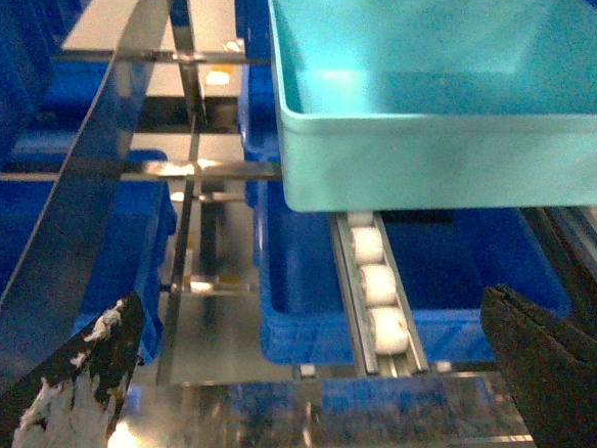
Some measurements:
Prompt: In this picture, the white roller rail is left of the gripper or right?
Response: right

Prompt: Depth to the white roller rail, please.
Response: 29.4 centimeters

